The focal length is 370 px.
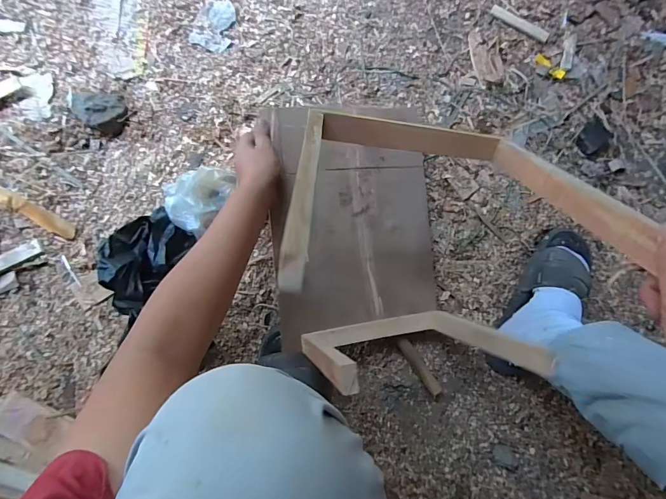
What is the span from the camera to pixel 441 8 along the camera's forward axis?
29.71 inches

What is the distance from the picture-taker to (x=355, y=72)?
73.7 cm

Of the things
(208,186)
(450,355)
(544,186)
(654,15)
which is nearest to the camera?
(544,186)

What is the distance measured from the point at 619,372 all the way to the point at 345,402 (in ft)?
1.420

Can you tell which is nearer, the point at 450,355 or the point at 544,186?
the point at 544,186

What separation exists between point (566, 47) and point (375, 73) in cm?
39.8

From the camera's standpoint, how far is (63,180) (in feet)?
2.307

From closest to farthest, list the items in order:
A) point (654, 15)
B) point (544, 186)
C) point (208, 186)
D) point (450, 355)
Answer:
point (544, 186) → point (208, 186) → point (450, 355) → point (654, 15)

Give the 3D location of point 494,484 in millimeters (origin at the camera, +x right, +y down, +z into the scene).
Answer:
(293, 425, 665)

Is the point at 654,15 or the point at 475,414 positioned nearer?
the point at 475,414

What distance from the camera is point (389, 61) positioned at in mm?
745

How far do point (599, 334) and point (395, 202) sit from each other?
36.1 cm

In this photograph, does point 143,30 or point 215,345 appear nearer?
point 215,345

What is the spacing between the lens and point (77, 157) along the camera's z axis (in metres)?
0.710

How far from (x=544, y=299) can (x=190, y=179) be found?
627 millimetres

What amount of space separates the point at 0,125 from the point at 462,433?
104.8 cm

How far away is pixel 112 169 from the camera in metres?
0.724

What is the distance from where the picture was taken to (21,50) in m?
0.724

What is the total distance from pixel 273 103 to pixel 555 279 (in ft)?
1.979

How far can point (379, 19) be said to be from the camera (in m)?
0.760

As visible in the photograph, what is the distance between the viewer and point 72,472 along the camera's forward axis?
0.726 feet

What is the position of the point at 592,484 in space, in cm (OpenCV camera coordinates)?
(46.8, 42.4, 66.2)

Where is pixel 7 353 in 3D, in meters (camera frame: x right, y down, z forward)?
(-0.604, 0.193, 0.682)
